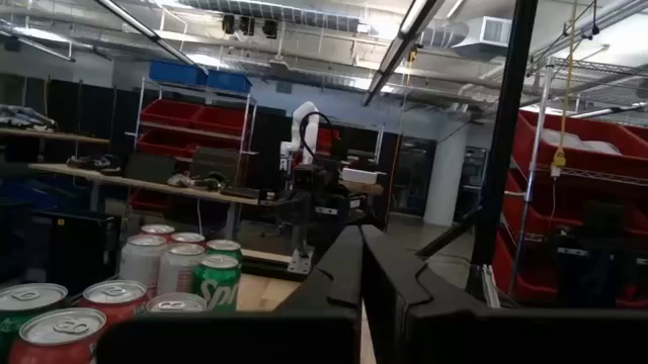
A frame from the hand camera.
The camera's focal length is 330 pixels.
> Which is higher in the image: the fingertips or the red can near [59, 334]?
the fingertips
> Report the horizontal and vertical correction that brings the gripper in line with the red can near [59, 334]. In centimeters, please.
left by 21.7 cm, down by 13.9 cm
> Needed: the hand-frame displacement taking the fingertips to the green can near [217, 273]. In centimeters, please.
left by 15.8 cm, down by 20.8 cm, forward by 27.7 cm
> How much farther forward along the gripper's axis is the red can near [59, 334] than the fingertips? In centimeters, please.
9.9 cm
